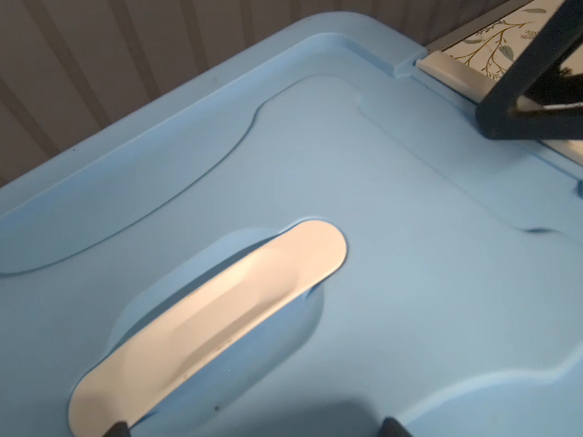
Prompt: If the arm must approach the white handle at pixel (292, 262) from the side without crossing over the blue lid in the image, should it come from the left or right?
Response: left

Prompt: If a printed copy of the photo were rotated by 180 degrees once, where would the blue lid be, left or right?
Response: left

